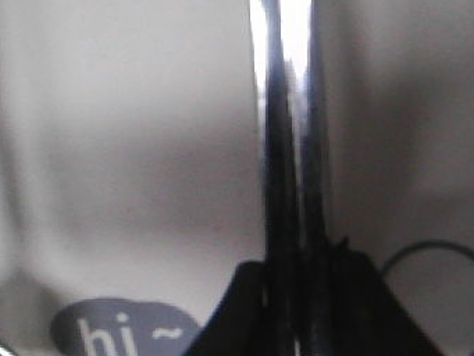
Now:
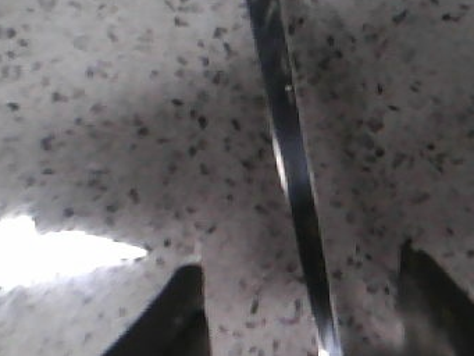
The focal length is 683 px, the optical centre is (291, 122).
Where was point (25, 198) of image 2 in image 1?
out of view
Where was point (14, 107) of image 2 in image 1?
out of view
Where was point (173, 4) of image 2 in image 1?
out of view
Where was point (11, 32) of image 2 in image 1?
out of view
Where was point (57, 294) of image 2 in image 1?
out of view
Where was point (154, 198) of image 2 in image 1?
out of view
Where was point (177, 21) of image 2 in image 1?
out of view
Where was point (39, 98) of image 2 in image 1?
out of view
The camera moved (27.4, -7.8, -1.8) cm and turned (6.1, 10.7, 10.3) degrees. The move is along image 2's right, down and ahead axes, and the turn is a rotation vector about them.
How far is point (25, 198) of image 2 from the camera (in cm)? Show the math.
Match in image 1: out of view, so can't triangulate
Estimated depth ≈ 14.6 cm
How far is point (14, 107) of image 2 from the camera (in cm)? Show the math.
Match in image 1: out of view, so can't triangulate
Estimated depth ≈ 14.3 cm
